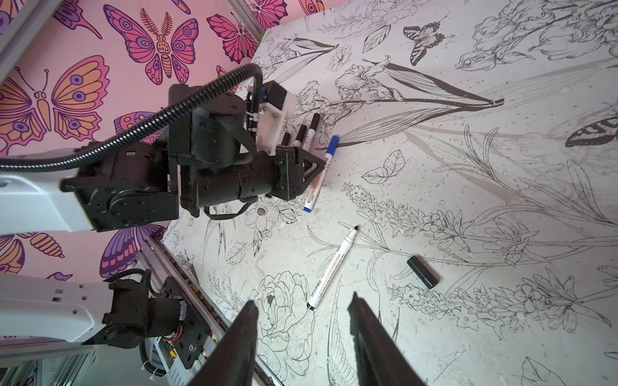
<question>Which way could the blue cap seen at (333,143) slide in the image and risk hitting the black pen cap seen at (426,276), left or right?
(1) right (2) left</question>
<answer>1</answer>
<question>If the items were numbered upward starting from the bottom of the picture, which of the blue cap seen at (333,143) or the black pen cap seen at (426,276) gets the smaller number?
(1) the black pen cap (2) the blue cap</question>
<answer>1</answer>
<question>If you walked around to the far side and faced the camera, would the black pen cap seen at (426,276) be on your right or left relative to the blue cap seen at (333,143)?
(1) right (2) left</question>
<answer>2</answer>
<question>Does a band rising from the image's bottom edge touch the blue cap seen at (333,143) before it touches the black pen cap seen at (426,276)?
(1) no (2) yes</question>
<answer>1</answer>
